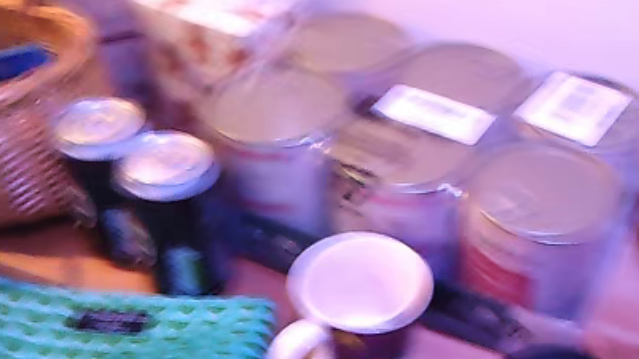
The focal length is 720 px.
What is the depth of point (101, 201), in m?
0.51
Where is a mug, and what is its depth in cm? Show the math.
Position in the image: (360, 286)
Opposite edges: (291, 301), (408, 331)
Apparent size = √((408 - 291)² + (331 - 301)²) = 121 px
Actual size ≈ 7.5 cm
Depth = focal length · actual size / apparent size = 720 · 7.5 / 121 = 44.6 cm
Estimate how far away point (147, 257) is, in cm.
50.4
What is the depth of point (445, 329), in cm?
52.8
